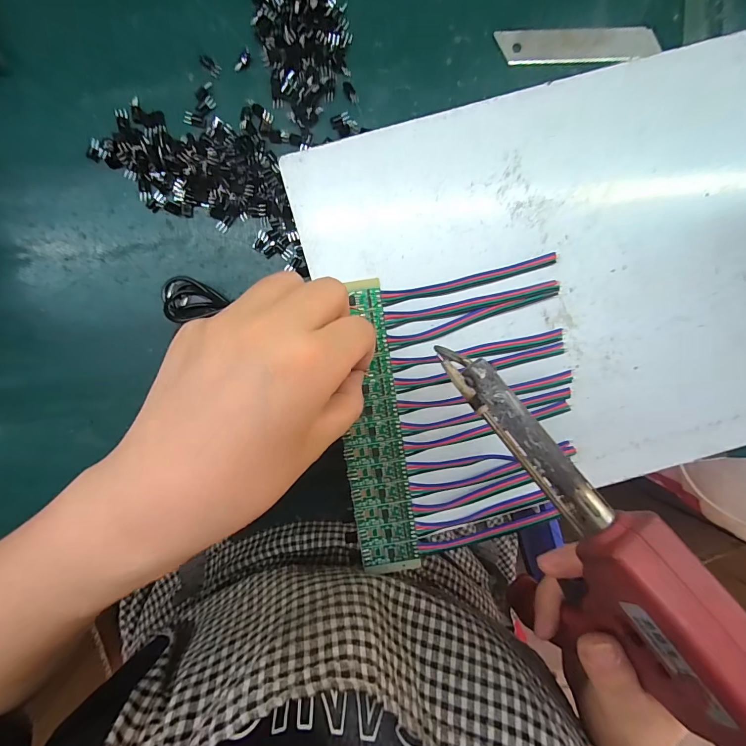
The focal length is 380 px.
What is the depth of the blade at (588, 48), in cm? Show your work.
Edges: (498, 48), (659, 43)
Actual span ≈ 9.5 cm
Apparent span = √((659 - 498)² + (48 - 43)²) = 161 px
Depth = focal length · actual span / apparent span = 380 · 9.5 / 161 = 22.4 cm
